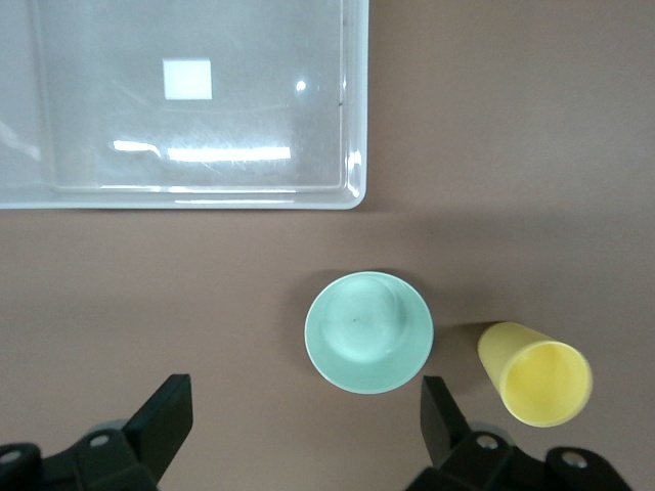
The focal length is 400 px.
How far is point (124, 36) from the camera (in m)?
0.371
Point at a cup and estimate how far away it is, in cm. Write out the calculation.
Position in the image: (536, 373)
Edges: (513, 415), (547, 336)
Apparent size = √((547 − 513)² + (415 − 336)²) = 86 px
Real size ≈ 7.6 cm
Distance from the camera = focal length × real size / apparent size = 400 × 7.6 / 86 = 35.3 cm
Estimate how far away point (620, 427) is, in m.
0.431
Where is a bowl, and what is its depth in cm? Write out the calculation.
Position in the image: (368, 330)
Edges: (324, 377), (413, 288)
Apparent size = √((413 − 324)² + (377 − 288)²) = 126 px
Real size ≈ 12.2 cm
Distance from the camera = focal length × real size / apparent size = 400 × 12.2 / 126 = 38.7 cm
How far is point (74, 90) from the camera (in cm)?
37.9
